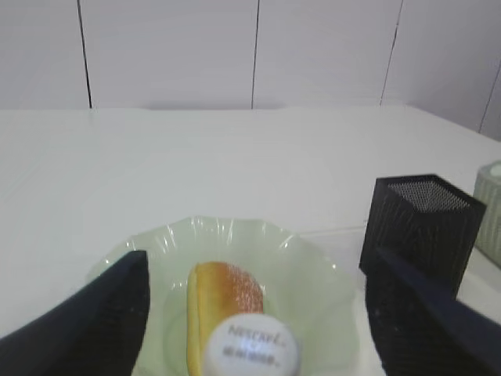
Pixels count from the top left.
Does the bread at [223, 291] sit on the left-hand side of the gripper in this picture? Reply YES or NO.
YES
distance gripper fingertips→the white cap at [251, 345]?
roughly 2.1 cm
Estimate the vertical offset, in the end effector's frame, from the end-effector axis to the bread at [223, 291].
12.0 cm down
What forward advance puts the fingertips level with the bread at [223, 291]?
roughly 14.7 cm
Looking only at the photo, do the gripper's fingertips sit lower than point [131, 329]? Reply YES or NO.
NO
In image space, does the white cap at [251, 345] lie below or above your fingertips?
below
